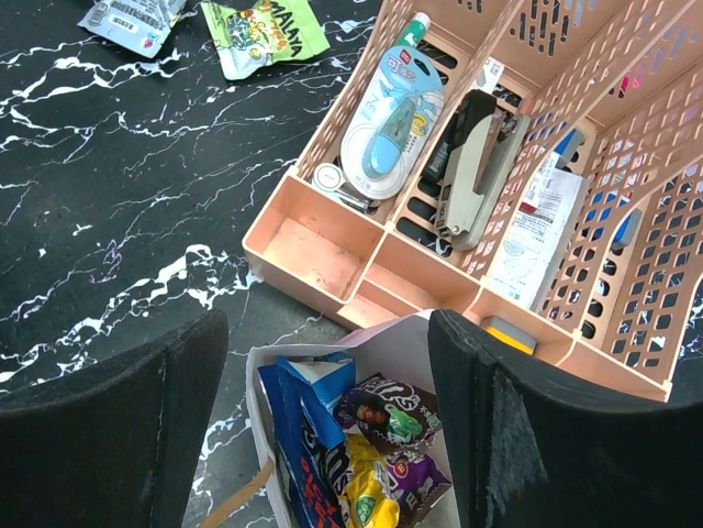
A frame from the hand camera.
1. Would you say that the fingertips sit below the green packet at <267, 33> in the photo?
yes
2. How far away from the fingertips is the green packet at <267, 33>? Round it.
14 inches
